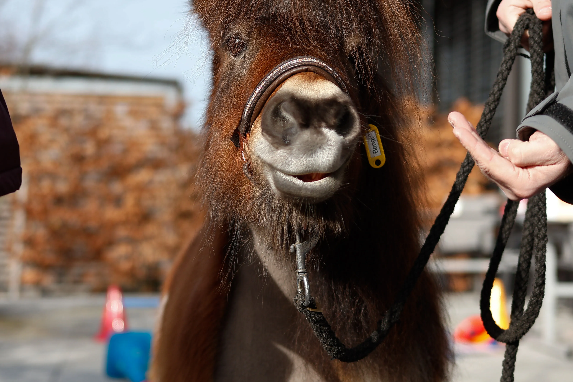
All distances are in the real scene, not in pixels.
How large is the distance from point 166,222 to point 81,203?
1.39 m

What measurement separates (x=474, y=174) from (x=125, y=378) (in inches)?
239

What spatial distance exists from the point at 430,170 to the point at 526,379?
4.90 metres

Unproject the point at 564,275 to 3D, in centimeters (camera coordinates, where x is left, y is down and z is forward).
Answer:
(-336, 102, 846)

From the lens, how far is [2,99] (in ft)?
4.81

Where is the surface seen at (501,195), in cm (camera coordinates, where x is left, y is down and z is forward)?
(-285, 5, 920)

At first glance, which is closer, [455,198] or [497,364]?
[455,198]

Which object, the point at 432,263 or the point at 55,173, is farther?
the point at 55,173

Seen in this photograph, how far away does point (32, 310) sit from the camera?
804cm

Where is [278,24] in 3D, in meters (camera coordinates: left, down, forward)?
(0.02, -0.45, 1.82)

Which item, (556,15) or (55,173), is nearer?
(556,15)

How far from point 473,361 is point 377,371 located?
4027 mm

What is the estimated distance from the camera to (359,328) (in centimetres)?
199

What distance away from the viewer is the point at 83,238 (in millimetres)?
9848

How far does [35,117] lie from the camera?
393 inches

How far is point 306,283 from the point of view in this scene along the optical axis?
172 cm

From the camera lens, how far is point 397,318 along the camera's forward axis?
182 cm

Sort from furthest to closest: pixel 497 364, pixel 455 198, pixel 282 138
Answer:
pixel 497 364
pixel 455 198
pixel 282 138

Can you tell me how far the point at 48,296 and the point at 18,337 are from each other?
3.81 metres

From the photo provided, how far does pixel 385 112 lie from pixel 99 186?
334 inches

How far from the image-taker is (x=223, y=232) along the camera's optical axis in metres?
2.14

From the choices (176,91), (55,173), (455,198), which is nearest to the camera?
(455,198)

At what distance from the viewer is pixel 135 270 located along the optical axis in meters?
9.75
